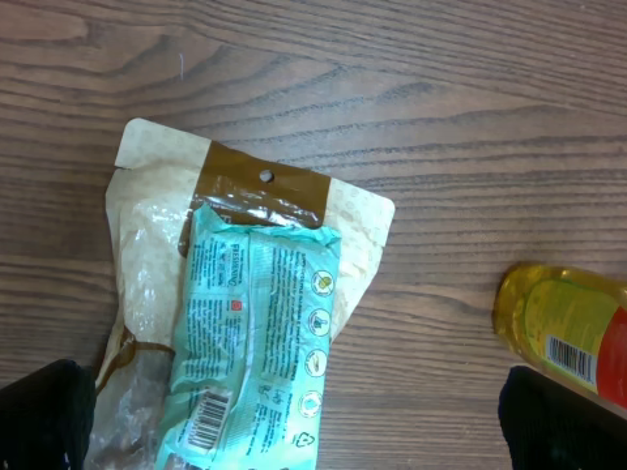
**Question:** How far past the fingertips, in the pointing direction, is the teal packet at (242, 417), in cm?
**Answer:** That'd be 7.0 centimetres.

**Question:** Is the teal packet at (242, 417) positioned to the left or right of the gripper in this frame?
**Answer:** The answer is left.

**Question:** Is the barcode at (575, 360) right of the gripper or left of it?
**Answer:** I'm going with right.

